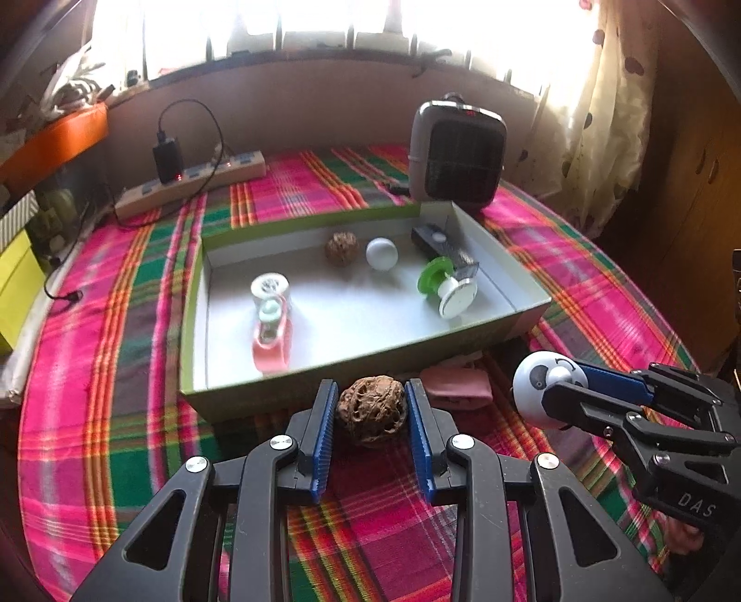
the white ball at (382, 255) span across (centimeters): 2.6
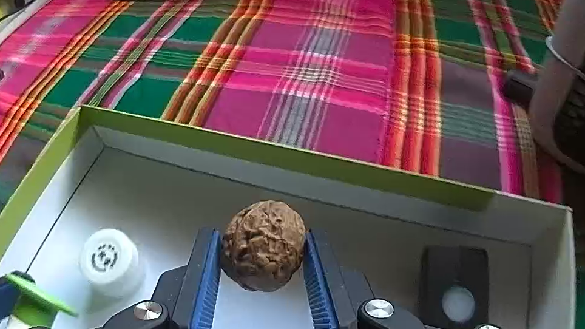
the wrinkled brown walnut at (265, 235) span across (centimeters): 2.5
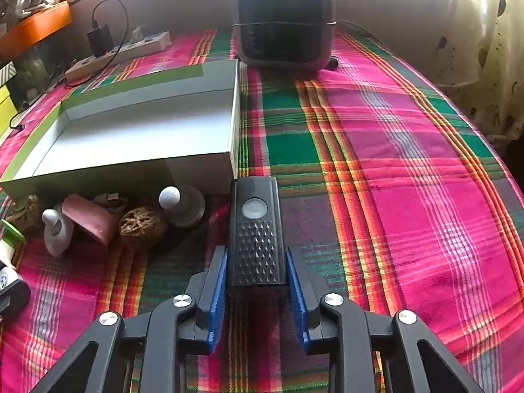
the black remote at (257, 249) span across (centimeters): 2.5
